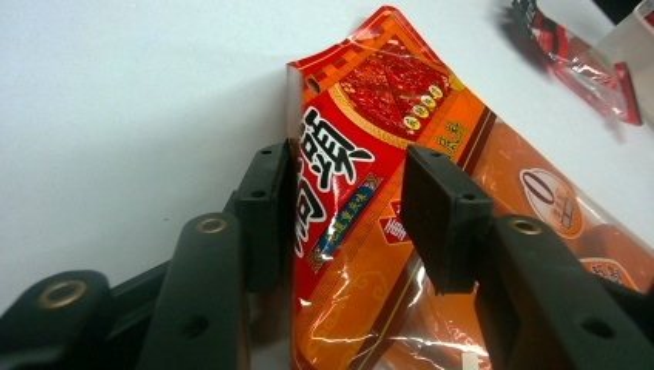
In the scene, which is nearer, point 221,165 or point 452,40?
point 221,165

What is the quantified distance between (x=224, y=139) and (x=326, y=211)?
0.147 ft

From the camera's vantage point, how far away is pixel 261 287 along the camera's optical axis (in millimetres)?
83

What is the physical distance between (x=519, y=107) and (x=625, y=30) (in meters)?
0.237

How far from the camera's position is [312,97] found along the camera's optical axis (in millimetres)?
141

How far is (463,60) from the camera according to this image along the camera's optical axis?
0.235m

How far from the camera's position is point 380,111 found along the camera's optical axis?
0.503 feet

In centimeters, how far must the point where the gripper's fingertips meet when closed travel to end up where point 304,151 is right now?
2.2

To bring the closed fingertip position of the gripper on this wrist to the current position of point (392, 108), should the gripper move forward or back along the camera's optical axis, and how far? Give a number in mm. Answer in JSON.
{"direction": "forward", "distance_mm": 50}

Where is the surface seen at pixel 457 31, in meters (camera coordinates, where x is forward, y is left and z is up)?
(0.254, -0.099, 0.117)

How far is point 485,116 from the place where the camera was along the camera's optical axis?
0.175 m

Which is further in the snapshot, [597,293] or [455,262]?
[455,262]

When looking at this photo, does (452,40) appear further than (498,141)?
Yes

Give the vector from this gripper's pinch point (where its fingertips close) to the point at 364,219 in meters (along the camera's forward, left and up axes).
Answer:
(0.009, -0.008, -0.017)

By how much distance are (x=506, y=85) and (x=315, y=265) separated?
223 mm

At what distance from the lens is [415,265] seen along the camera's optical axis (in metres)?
0.110

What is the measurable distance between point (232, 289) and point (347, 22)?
0.587 ft

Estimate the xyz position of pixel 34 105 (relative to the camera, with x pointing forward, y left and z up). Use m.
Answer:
(0.097, 0.085, 0.023)

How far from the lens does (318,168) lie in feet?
0.403

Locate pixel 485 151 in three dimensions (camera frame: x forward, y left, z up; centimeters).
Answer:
(15.7, -7.5, 1.6)

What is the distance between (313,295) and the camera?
0.096 meters

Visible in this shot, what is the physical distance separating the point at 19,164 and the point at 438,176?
4.35 inches

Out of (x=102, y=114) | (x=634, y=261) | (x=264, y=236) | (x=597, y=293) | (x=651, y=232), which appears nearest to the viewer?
(x=597, y=293)

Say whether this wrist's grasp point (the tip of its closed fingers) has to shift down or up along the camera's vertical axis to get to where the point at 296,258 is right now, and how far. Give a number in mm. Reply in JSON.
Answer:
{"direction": "down", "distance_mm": 27}

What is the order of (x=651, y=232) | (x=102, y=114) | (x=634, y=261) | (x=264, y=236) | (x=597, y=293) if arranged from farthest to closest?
(x=651, y=232) → (x=634, y=261) → (x=102, y=114) → (x=264, y=236) → (x=597, y=293)

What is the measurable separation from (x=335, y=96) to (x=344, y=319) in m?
0.093

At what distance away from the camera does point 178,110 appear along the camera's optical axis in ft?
0.383
